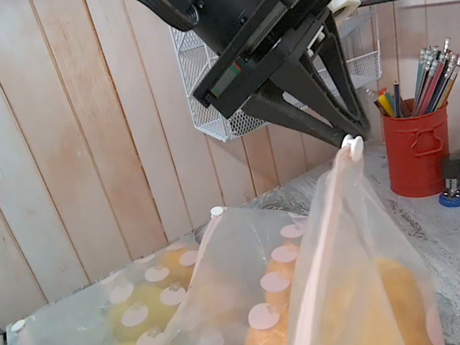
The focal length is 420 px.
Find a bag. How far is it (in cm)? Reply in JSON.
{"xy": [91, 337], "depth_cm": 42.0}
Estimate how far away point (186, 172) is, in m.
0.744
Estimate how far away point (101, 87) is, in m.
0.643
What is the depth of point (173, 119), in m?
0.713
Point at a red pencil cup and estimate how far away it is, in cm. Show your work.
Location: (418, 137)
Opposite edges: (413, 117), (425, 196)
Size in the image = sqrt((425 - 413)^2 + (196 - 117)^2) = 80 px
Physical size: about 11.4 cm
Depth = focal length * physical size / size in the image = 420 * 11.4 / 80 = 59.9 cm
